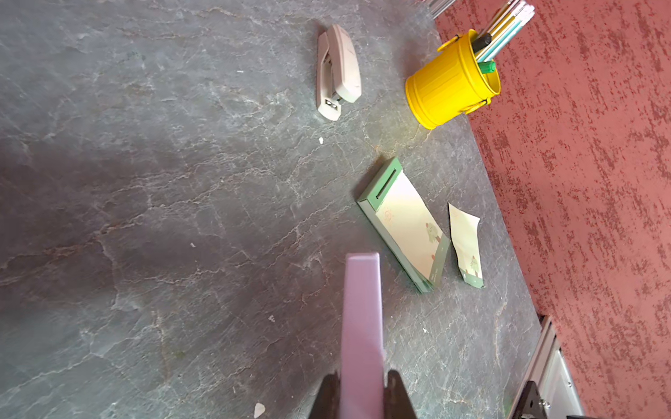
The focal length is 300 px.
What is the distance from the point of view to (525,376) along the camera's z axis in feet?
1.647

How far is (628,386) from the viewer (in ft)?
1.859

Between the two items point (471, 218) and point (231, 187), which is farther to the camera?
point (471, 218)

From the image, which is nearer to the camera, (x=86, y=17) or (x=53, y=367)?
(x=53, y=367)

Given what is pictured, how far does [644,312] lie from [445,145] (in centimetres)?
49.5

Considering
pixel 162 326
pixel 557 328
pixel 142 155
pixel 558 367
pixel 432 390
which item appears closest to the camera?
pixel 162 326

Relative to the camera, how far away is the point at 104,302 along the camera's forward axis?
0.615 ft

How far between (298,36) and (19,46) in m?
0.239

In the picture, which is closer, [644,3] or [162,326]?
[162,326]

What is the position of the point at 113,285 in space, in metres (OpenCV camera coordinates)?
(-0.132, 0.043, 0.192)

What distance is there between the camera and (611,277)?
0.558 meters

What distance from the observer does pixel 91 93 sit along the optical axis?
21.5 centimetres

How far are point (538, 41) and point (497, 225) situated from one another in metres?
0.358

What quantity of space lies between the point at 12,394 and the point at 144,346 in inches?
2.08

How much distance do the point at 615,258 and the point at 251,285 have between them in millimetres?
693

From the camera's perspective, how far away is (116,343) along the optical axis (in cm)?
18.6

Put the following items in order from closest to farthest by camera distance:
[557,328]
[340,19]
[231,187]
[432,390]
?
[231,187] → [432,390] → [340,19] → [557,328]

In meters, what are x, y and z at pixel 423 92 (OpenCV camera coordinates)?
(0.140, -0.172, 0.470)

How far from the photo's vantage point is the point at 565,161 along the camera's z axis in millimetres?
584

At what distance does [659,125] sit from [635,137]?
3.3 centimetres

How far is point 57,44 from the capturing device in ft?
0.691

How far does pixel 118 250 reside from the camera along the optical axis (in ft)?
0.652

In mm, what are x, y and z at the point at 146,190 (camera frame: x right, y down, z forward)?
(-127, -12, 218)
